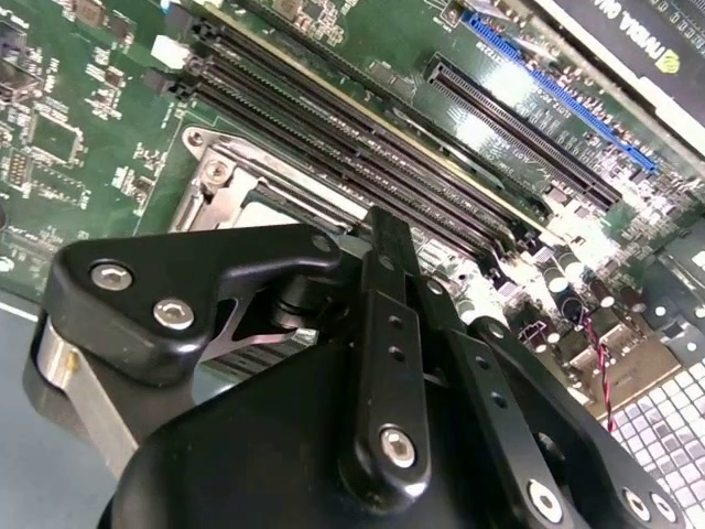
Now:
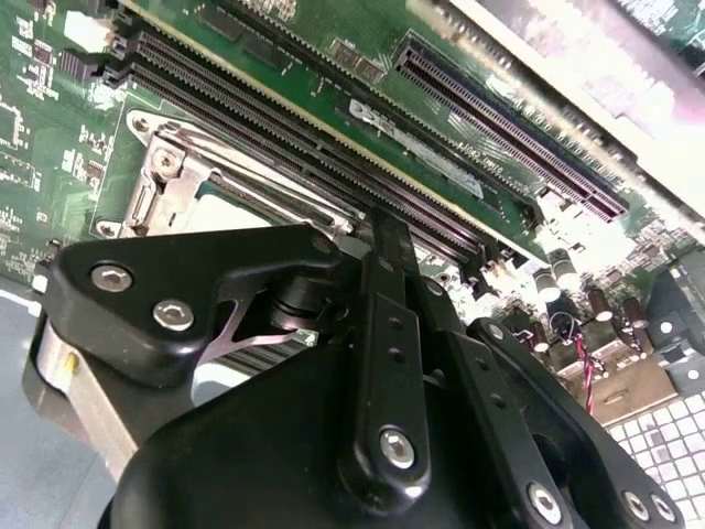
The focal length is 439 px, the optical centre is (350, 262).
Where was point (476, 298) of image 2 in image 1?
[497, 287]
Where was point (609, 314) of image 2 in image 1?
[611, 300]
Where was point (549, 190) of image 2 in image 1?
[552, 187]
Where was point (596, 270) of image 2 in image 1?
[595, 261]
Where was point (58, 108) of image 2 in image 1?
[119, 127]
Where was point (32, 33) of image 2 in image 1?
[108, 60]
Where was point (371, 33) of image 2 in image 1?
[405, 56]
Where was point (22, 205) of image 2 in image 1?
[66, 224]
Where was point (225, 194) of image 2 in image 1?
[268, 202]
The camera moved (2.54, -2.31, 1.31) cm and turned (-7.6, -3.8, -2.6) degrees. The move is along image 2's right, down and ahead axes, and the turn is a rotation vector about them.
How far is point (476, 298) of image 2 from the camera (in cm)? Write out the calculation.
Match in image 1: (497, 287)
Lens distortion: small
Corrected for the turn = (497, 287) rotated by (7.6, 3.8, 2.6) degrees = (530, 236)
Disparity in y = 236 - 298 = -62 px
Pixels from centre = 236 - 262 = -26 px
Depth = (focal length · move down - pixels from centre · move ahead) / disparity = (439 · (-2.31) - (-26) · 1.31) / (-62) = (-1014.09 - (-34.06)) / (-62) = -980.03 / (-62) = 15.8 cm
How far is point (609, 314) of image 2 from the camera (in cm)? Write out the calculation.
Match in image 1: (611, 300)
Lens distortion: small
Corrected for the turn = (611, 300) rotated by (7.6, 3.8, 2.6) degrees = (650, 255)
Disparity in y = 255 - 314 = -59 px
Pixels from centre = 255 - 262 = -7 px
Depth = (focal length · move down - pixels from centre · move ahead) / disparity = (439 · (-2.31) - (-7) · 1.31) / (-59) = (-1014.09 - (-9.17)) / (-59) = -1004.92 / (-59) = 17.0 cm
